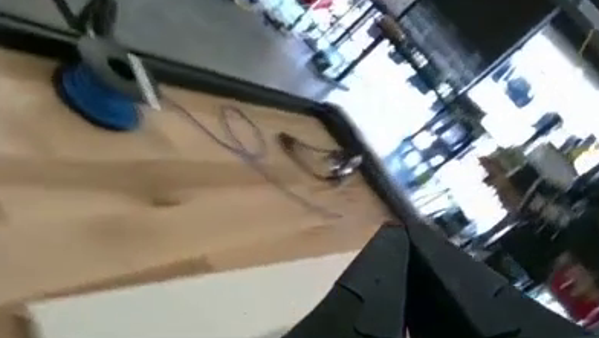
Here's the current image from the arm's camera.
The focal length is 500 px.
The spot at pixel (48,54) and the spot at pixel (521,294) differ in depth, and the closer of them is the spot at pixel (521,294).
The extra depth of the spot at pixel (581,22) over the spot at pixel (494,328) is 345.8 centimetres.
The picture puts the spot at pixel (139,133) at a depth of 40.9 centimetres.
As the crow flies, the spot at pixel (521,294) to the spot at pixel (494,328) is 1.2 centimetres.
Of the two, the spot at pixel (259,271) and the spot at pixel (489,25), the one nearest the camera is the spot at pixel (259,271).
